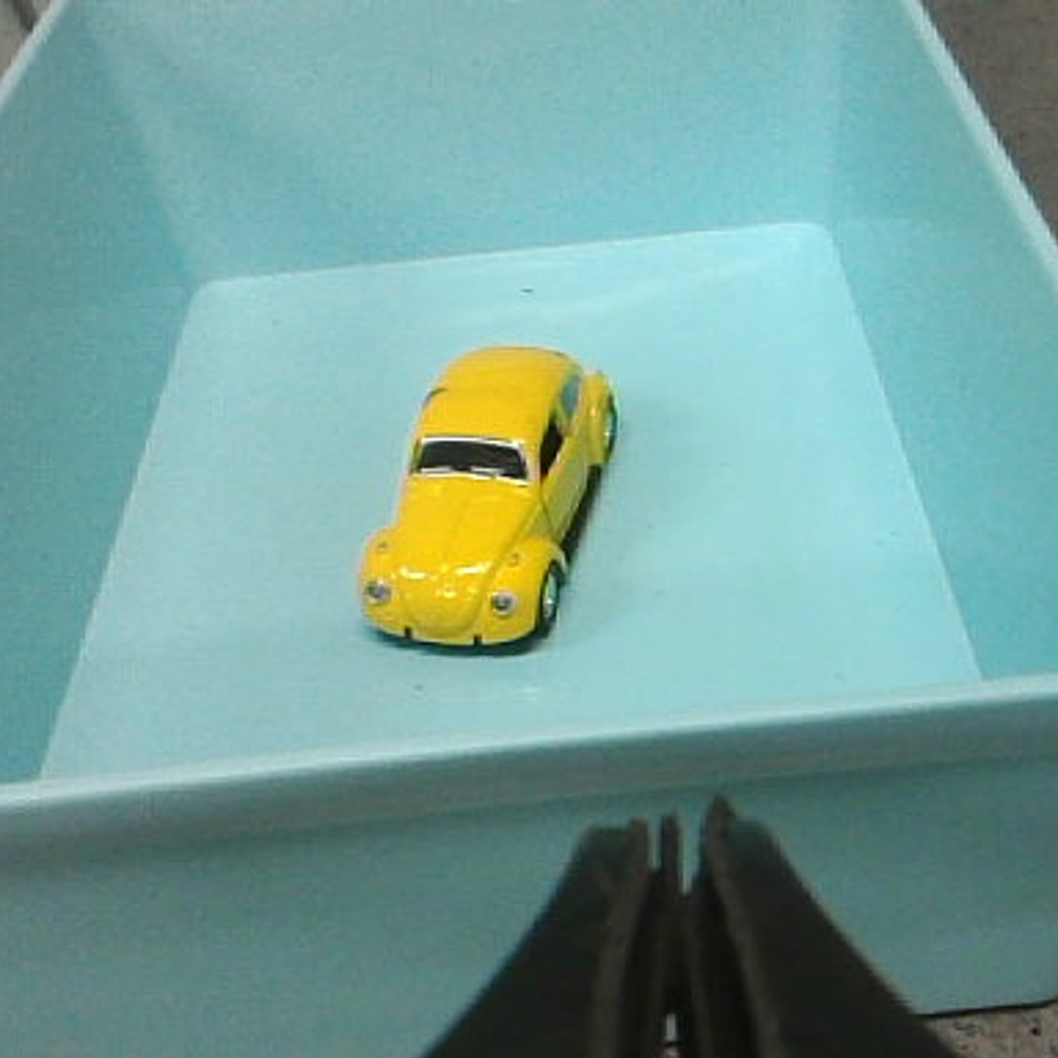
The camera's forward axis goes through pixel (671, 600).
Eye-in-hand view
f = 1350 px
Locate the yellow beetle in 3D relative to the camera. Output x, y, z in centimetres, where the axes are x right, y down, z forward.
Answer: (-3.9, -3.9, 33.0)
